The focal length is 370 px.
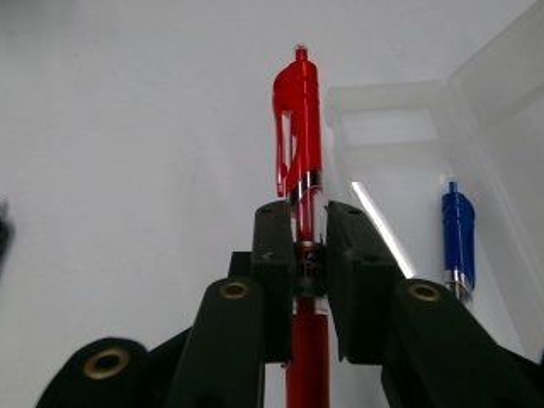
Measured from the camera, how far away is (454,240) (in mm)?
183

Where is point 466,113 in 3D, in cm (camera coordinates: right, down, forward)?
(11.0, -5.1, 20.8)

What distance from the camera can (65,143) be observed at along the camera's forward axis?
0.214m

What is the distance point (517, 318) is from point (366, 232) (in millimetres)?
143

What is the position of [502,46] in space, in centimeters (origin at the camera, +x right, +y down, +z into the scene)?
(11.8, -8.1, 18.9)

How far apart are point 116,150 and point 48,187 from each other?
4.1 centimetres

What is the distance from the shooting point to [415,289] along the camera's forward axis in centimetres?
6.6

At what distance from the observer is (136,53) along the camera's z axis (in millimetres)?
248

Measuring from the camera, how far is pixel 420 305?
2.43 inches

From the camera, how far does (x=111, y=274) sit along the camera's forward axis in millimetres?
180

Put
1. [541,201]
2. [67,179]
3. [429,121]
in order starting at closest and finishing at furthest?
[541,201], [67,179], [429,121]

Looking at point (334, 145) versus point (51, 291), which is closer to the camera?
point (51, 291)

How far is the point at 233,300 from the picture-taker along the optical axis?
2.49 inches

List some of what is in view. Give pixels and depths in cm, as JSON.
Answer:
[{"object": "red pen", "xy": [298, 111], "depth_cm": 10.1}, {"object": "case", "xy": [507, 170], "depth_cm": 18.4}, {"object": "blue pen", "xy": [459, 232], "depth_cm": 18.4}]

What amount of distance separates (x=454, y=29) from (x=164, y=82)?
0.211m

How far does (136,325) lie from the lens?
0.556ft

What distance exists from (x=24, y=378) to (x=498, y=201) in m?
0.239

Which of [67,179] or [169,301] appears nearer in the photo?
[169,301]
